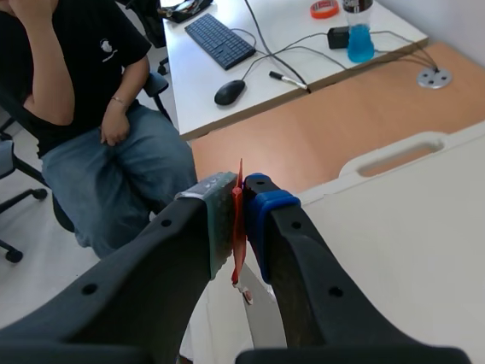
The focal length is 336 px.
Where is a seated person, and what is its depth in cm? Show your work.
Position in the image: (90, 113)
Edge pixels: (26, 130), (148, 60)
Apparent span = √((148 - 26)² + (130 - 60)²) = 141 px
Real span ≈ 44.9 cm
Depth = focal length × real span / apparent span = 336 × 44.9 / 141 = 107.0 cm
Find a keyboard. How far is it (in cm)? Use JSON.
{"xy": [219, 39], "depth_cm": 109.7}
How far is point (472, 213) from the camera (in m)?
0.322
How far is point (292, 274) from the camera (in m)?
0.078
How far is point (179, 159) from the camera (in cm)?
112.5
